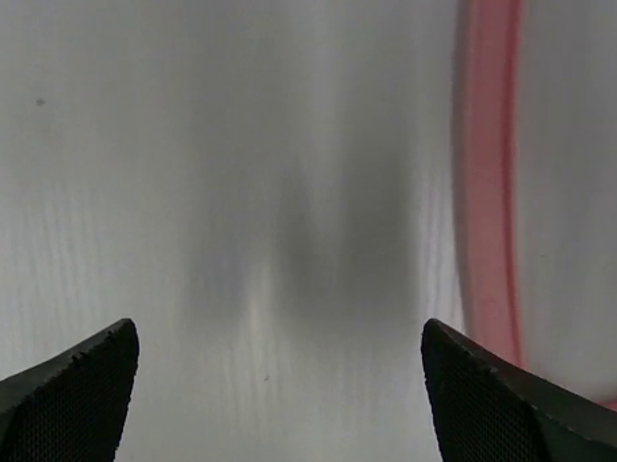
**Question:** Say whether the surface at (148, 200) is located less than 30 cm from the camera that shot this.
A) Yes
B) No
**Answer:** A

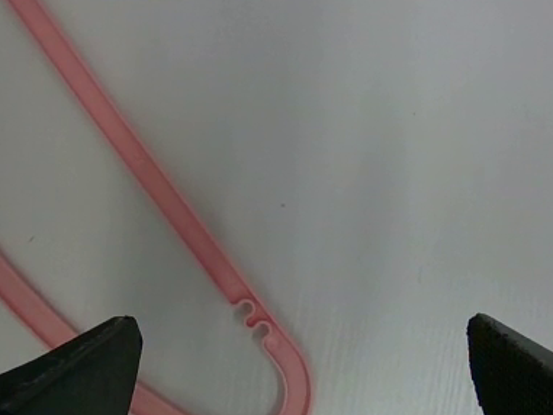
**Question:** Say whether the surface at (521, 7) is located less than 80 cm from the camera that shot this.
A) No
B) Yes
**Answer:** B

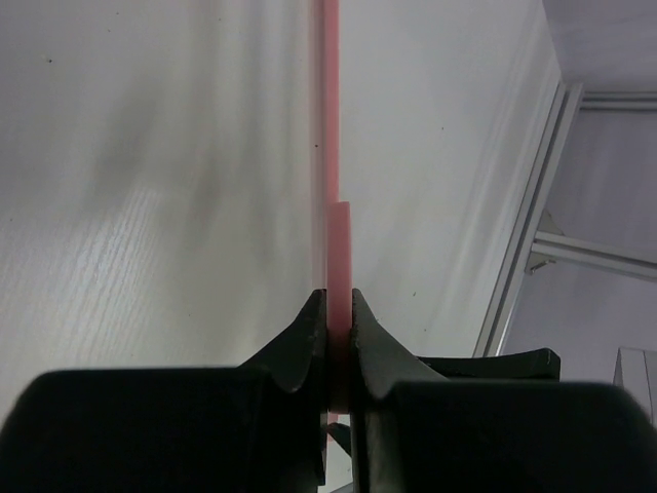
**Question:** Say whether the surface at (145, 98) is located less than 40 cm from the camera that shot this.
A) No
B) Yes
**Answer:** B

